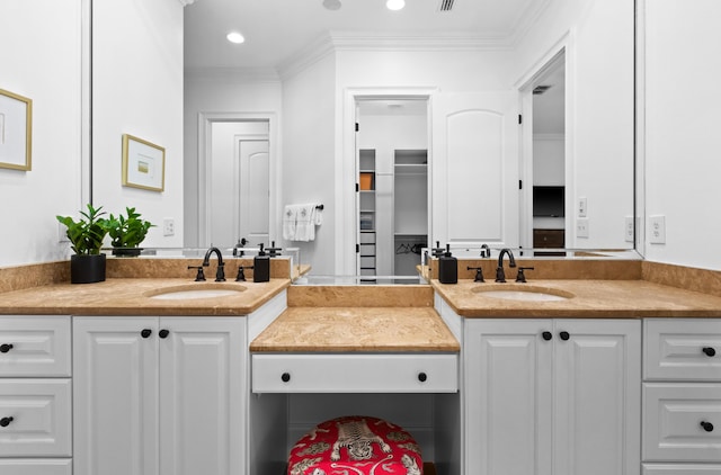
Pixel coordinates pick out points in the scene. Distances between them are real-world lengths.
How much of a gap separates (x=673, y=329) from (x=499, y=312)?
0.53 meters

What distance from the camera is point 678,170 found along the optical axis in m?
1.46

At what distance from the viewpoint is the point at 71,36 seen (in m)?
1.66

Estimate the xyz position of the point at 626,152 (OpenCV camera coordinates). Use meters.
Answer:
(1.28, -0.41, 1.68)

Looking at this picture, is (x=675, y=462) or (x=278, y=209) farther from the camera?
(x=278, y=209)

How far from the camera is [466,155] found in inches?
69.6

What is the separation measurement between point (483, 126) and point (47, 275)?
6.96 ft

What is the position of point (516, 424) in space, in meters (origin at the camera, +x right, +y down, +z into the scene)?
(0.48, 0.57, 1.07)

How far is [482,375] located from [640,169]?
52.5 inches

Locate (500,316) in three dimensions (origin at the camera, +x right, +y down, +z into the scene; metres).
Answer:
(0.44, 0.25, 1.09)

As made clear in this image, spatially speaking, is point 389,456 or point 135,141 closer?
point 389,456

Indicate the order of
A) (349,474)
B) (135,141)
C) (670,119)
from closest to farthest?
(349,474) → (670,119) → (135,141)

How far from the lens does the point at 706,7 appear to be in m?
1.31

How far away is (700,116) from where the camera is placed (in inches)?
53.1

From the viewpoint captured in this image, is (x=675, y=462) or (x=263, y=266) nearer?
(x=675, y=462)

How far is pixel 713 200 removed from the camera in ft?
4.26

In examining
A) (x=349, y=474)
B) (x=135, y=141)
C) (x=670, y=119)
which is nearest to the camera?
(x=349, y=474)

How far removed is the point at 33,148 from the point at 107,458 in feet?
4.17

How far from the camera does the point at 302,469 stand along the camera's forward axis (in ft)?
3.51

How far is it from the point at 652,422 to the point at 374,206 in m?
1.29

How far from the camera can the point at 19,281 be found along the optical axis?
1.40 meters

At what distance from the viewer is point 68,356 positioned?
3.60 feet

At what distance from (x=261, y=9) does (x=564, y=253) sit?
6.29ft
